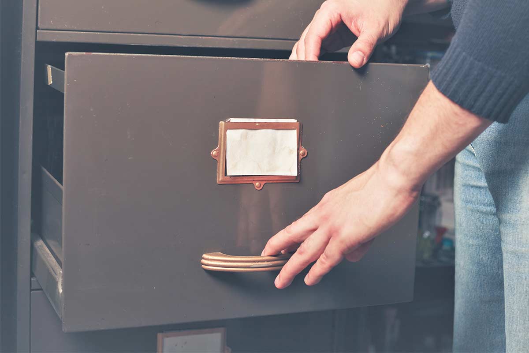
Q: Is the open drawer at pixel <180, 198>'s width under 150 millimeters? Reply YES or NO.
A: NO
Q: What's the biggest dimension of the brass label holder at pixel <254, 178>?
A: It's about 95 millimeters long.
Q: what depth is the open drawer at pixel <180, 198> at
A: 865 millimeters from the camera.
